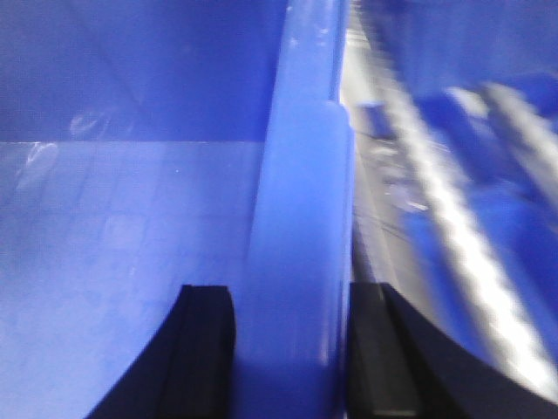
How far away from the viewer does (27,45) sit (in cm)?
25.8

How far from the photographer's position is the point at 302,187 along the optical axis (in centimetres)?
11.0

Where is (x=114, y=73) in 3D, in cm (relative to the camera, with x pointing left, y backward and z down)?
(10.1, -26.8, -7.5)

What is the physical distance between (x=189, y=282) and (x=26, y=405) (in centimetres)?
11.2

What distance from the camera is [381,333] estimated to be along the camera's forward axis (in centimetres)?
9.4

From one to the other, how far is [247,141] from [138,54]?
0.102 m

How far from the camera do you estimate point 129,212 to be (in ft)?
1.007

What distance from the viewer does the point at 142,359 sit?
8.3cm

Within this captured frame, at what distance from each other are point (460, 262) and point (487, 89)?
1.023ft

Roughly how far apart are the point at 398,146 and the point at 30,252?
0.420m

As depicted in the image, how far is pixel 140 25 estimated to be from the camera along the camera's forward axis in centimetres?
23.7

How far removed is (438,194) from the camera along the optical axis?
0.487m

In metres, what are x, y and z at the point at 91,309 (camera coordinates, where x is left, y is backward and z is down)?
(0.118, -0.274, 0.072)

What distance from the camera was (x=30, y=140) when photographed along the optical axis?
0.343 metres

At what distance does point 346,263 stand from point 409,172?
17.11 inches

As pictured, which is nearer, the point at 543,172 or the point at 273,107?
the point at 273,107

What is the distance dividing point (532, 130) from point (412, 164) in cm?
16.9

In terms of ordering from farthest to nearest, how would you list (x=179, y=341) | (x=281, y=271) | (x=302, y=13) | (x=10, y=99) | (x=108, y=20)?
(x=10, y=99) → (x=108, y=20) → (x=302, y=13) → (x=281, y=271) → (x=179, y=341)

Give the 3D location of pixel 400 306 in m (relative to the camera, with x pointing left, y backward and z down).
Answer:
(-0.028, -0.099, 0.025)

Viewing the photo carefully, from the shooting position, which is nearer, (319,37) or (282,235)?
(282,235)

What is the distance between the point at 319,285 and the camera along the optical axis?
0.105m

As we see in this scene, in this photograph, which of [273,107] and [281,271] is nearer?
[281,271]

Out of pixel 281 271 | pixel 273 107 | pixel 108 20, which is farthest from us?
pixel 108 20
